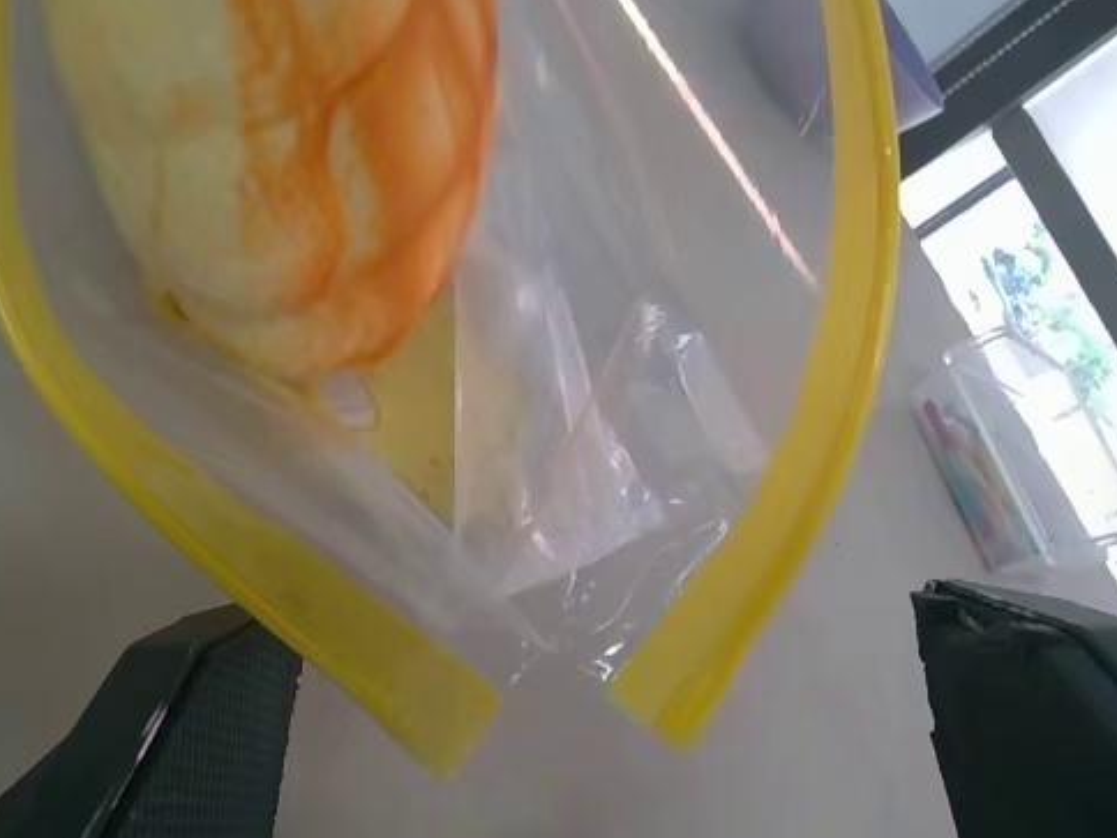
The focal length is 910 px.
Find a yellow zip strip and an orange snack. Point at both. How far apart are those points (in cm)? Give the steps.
Yellow zip strip: pixel (681, 670), depth ≈ 9.0 cm
Orange snack: pixel (287, 139), depth ≈ 8.9 cm
Difference in the image plane ≈ 6.6 cm
Depth difference = 9.0 - 8.9 = 0.1 cm
Distance = √(difference in the image plane² + depth difference²) = √(6.6² + 0.1²) = 6.6 cm
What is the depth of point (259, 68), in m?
0.08
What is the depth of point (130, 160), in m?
0.09
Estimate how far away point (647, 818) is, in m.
0.15
